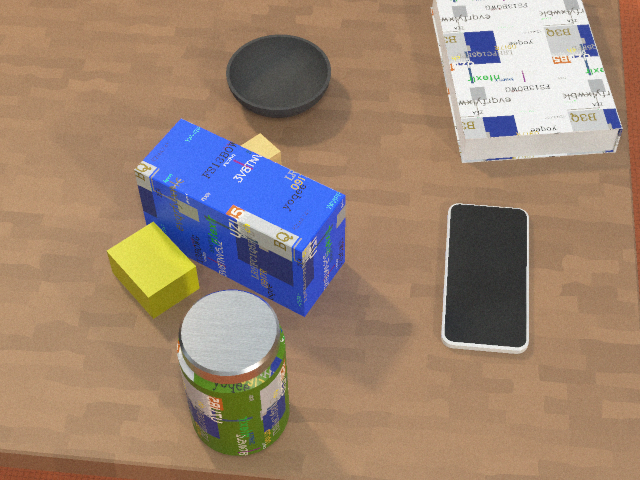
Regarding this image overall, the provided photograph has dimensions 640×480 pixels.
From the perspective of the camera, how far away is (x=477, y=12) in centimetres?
107.7

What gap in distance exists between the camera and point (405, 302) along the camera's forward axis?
0.92 m

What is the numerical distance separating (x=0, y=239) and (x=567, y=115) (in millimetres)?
501

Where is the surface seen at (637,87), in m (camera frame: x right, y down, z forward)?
(0.621, -0.298, 2.225)

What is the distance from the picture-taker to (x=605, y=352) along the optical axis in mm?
893

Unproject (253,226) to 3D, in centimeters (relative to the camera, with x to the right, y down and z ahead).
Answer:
(-5.0, -1.0, 85.7)

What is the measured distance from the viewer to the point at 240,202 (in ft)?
2.85

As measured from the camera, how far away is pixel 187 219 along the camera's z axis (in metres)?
0.90

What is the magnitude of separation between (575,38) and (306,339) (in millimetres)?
394

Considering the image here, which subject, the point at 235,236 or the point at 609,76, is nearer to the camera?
the point at 235,236

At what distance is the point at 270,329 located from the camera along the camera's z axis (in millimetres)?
767

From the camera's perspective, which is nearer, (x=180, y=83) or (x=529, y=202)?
(x=529, y=202)

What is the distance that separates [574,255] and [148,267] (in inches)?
13.85

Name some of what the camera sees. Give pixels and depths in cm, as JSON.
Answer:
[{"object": "bowl", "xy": [278, 75], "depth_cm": 107.0}, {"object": "box", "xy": [244, 215], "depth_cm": 86.3}]

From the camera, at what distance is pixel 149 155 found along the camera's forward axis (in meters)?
0.90

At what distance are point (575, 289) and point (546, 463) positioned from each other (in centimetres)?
15.9

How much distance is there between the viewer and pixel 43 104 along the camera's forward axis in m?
1.06

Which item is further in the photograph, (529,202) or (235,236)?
(529,202)
